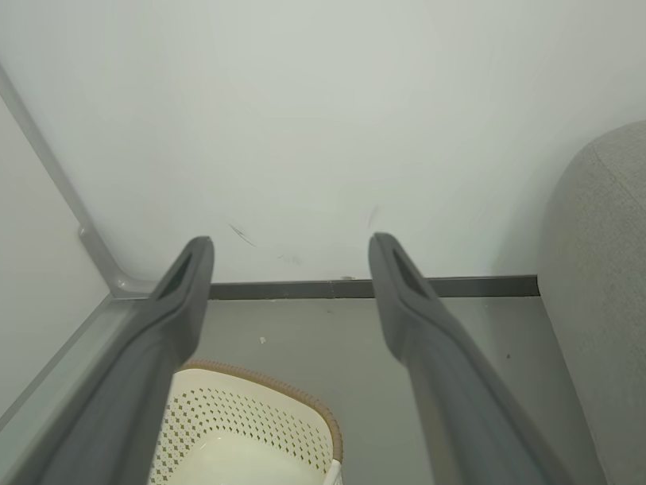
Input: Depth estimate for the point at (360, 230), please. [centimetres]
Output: The depth is 66.1 centimeters.
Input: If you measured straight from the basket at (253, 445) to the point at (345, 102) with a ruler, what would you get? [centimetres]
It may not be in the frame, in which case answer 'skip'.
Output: Straight line: 49.1 centimeters.
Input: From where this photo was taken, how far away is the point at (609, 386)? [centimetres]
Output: Depth: 34.9 centimeters.
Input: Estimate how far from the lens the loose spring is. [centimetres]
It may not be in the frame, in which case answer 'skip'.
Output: skip
